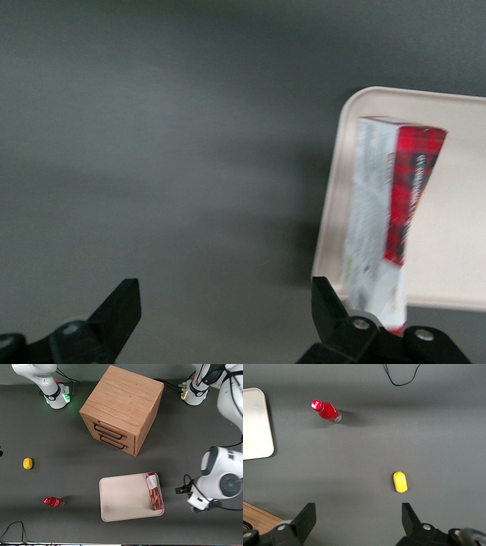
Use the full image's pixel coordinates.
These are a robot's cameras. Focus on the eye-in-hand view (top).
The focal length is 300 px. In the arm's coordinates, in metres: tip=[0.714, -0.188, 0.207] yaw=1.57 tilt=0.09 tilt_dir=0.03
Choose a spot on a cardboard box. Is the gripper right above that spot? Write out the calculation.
Cardboard box: pixel (391, 228)
Spot straight below the gripper: (233, 188)
Gap right in the image ≈ 0.139 m
Gap up in the image ≈ -0.009 m
Image right, in the arm's axes = (cos(yaw), sin(yaw)) = (cos(1.57), sin(1.57)) = (0.001, 1.000)
Image up, in the arm's axes = (-sin(yaw), cos(yaw)) = (-1.000, 0.001)
Move = gap right · image right + gap up · image up = 0.139 · (0.001, 1.000) + (-0.009) · (-1.000, 0.001) = (0.009, 0.139) m
Goal = tip + move = (0.714, -0.188) + (0.009, 0.139) = (0.723, -0.049) m
Length of the move = √(0.009² + 0.139²) = 0.139 m
Lined up (within 0.02 m)? 0.139 ≥ 0.02, so no
